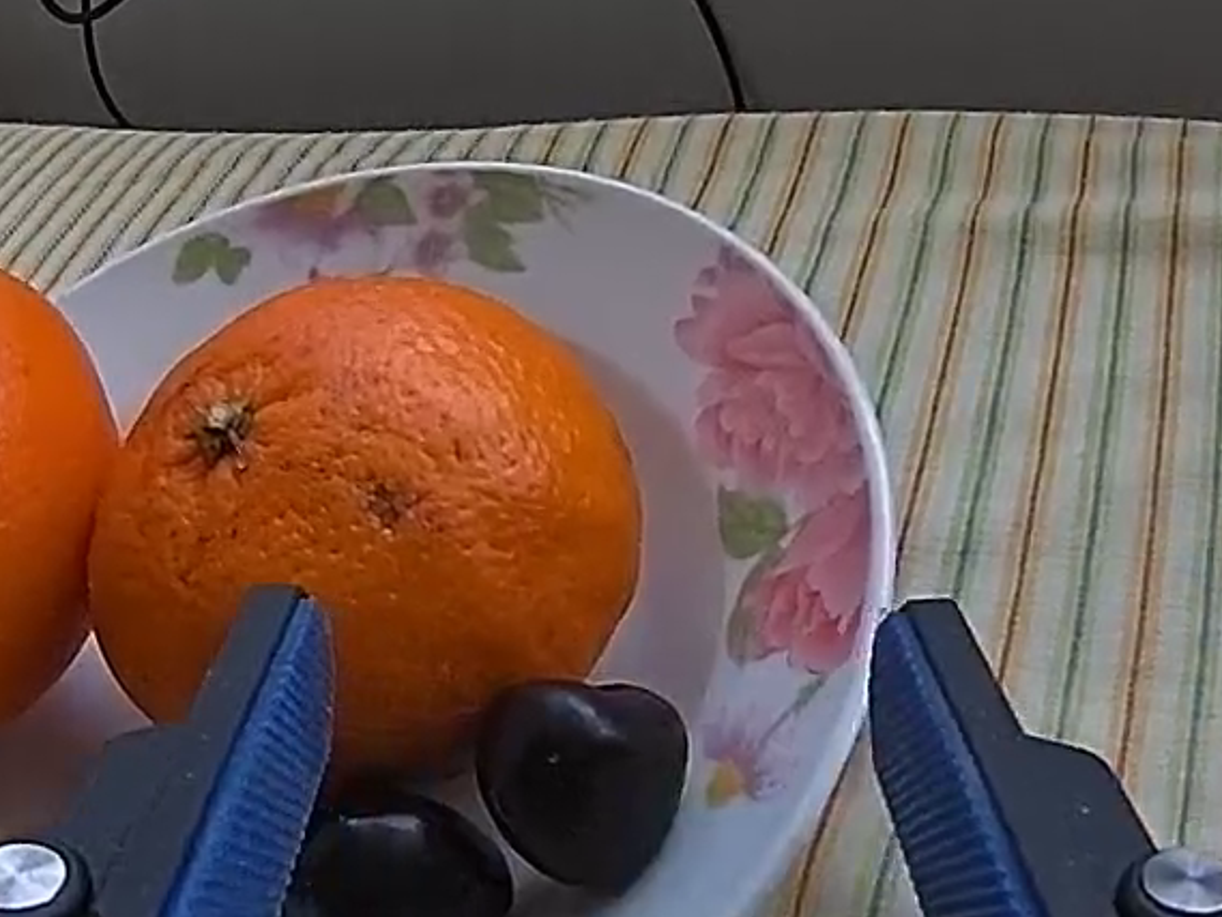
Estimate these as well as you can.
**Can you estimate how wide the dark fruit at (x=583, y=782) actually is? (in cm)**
2.3 cm

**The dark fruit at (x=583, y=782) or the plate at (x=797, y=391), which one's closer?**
the dark fruit

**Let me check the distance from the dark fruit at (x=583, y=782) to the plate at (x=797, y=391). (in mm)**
68 mm

